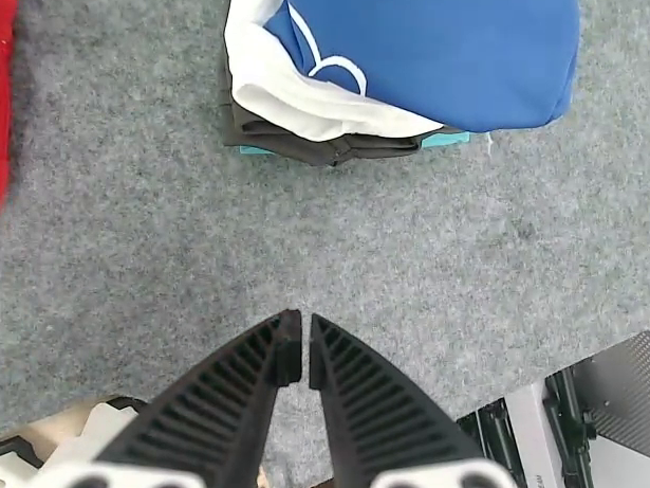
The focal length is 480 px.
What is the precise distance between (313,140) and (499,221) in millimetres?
147

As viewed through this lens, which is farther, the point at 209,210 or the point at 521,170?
the point at 521,170

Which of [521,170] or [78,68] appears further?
[521,170]

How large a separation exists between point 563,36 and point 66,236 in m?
0.247

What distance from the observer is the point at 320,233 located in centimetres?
27.4

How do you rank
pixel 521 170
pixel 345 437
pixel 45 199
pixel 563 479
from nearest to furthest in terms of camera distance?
pixel 345 437, pixel 45 199, pixel 521 170, pixel 563 479

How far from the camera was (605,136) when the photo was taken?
1.077 ft

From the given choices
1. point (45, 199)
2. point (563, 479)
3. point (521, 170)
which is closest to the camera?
point (45, 199)

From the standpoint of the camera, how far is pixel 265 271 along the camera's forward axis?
0.266 metres

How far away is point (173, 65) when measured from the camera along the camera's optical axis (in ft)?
0.813

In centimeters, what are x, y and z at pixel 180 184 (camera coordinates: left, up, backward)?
(7.6, 3.1, -25.2)

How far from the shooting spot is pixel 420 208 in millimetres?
292

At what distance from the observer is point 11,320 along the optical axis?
233 millimetres

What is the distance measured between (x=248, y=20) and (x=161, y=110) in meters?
0.066

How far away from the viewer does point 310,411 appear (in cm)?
27.7

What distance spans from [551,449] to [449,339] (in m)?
0.862

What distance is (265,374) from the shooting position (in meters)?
0.108

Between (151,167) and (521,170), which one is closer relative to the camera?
(151,167)

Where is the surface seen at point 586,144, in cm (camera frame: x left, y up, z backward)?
(-17.9, 6.8, -32.4)

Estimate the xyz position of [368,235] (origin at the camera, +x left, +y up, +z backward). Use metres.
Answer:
(-0.026, 0.005, -0.283)

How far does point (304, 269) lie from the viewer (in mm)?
273

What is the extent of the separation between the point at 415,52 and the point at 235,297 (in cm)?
15.4

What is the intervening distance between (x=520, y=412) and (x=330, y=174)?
970 millimetres
